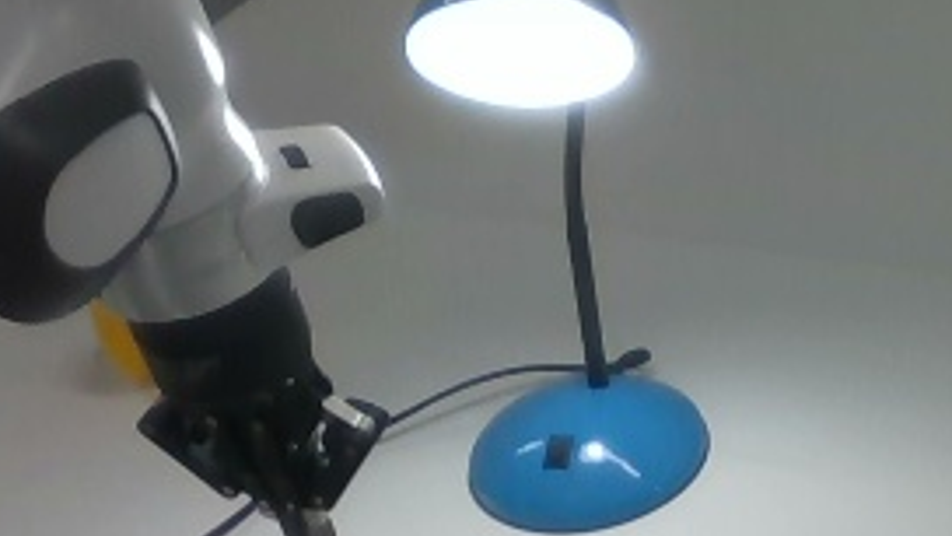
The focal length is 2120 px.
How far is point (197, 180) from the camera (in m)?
0.886
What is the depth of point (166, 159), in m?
0.841
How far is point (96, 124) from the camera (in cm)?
80.5
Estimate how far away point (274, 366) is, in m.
0.956
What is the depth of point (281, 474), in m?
1.003
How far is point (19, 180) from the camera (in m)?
0.780
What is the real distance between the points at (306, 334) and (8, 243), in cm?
20.7
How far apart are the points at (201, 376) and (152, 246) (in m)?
0.077
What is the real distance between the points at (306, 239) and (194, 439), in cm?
15.2
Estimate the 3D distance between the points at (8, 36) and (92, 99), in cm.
3.8
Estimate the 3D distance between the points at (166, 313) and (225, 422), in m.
0.096
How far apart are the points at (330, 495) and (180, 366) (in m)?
0.107
